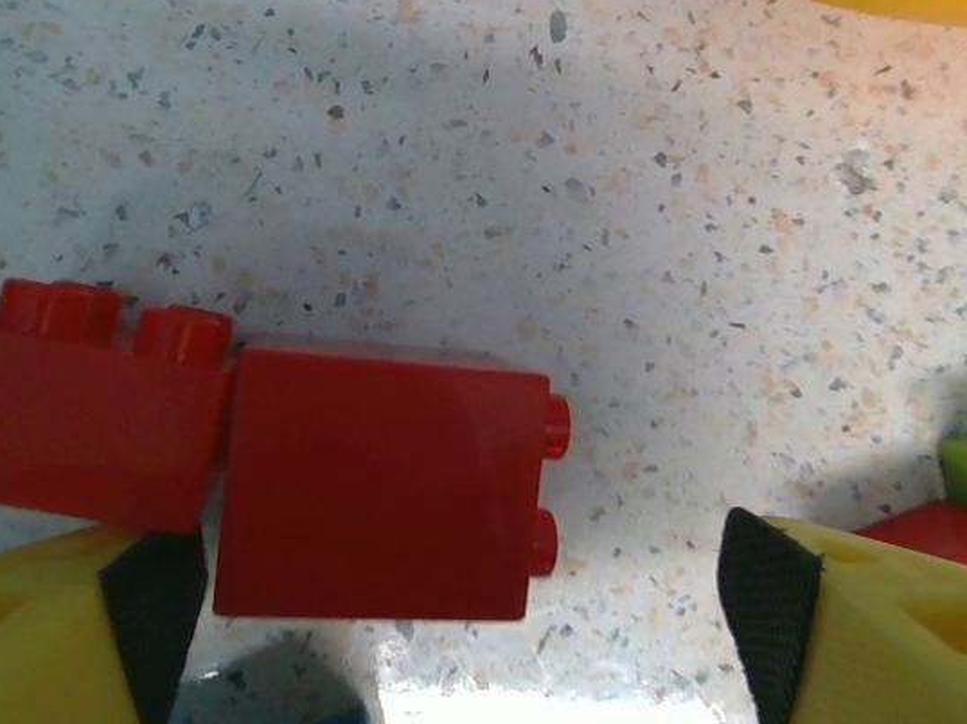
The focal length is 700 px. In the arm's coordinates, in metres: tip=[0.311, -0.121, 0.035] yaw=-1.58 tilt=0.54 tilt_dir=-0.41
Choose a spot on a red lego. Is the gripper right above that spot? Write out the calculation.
Red lego: at (378, 484)
Where the gripper would land: (462, 550)
Error right in the image ~ -0.012 m
Error up in the image ~ 0.011 m
Image right, in the arm's axes = (cos(yaw), sin(yaw)) = (cos(-1.58), sin(-1.58)) = (-0.009, -1.000)
Image up, in the arm's axes = (-sin(yaw), cos(yaw)) = (1.000, -0.009)
Move = error right * image right + error up * image up = -0.012 * (-0.009, -1.000) + 0.011 * (1.000, -0.009) = (0.011, 0.012) m
New position = tip + move = (0.311, -0.121) + (0.011, 0.012) = (0.322, -0.109) m
Distance to move = sqrt(0.011**2 + 0.012**2) = 0.016 m
Lined up (within 0.02 m)? 0.016 < 0.02, so yes
